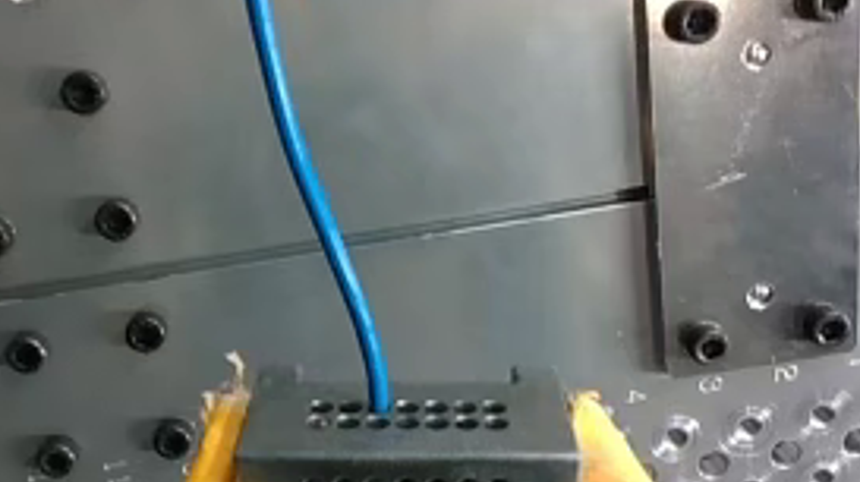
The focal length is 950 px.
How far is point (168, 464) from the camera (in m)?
0.253
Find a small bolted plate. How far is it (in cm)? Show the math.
Location: (748, 92)
Endpoints: (650, 168), (858, 157)
Size in pixels = sqrt((858 - 650)^2 + (168 - 157)^2) = 208 px
Actual size ≈ 5.0 cm
Distance = focal length * actual size / size in pixels = 950 * 5.0 / 208 = 22.8 cm
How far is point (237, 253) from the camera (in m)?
0.234
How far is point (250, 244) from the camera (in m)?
0.234
